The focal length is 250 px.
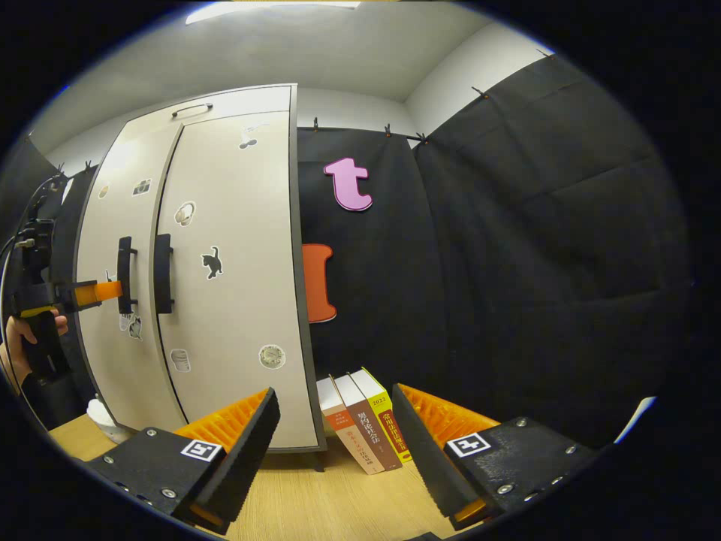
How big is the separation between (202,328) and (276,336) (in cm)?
13.5

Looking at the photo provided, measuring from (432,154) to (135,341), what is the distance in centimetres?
138.1

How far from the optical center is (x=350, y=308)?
2.932ft

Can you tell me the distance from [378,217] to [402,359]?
26.36 inches

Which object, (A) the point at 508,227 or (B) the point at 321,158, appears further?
(B) the point at 321,158

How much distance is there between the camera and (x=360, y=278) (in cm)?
91.8

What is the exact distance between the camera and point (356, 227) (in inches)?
37.10

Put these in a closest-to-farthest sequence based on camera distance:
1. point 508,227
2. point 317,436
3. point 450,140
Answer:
point 317,436, point 508,227, point 450,140

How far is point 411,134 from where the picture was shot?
1176 mm

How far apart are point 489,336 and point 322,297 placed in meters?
0.661

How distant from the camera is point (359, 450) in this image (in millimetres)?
357

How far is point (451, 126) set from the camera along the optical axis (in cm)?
87.6

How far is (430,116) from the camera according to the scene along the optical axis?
1524mm

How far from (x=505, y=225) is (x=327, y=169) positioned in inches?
29.53

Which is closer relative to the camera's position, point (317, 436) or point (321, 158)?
point (317, 436)

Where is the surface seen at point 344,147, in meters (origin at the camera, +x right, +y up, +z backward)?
(-0.058, 0.658, -0.995)

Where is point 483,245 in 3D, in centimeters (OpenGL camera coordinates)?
(47.3, 11.0, -82.9)

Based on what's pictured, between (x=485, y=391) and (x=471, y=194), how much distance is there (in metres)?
0.887

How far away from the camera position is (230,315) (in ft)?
1.150

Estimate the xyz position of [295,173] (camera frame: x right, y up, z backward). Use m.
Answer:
(-0.119, 0.211, -0.413)

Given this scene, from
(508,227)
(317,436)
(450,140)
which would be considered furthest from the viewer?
(450,140)

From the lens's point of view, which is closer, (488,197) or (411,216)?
(488,197)

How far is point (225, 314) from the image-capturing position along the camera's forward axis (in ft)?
1.143
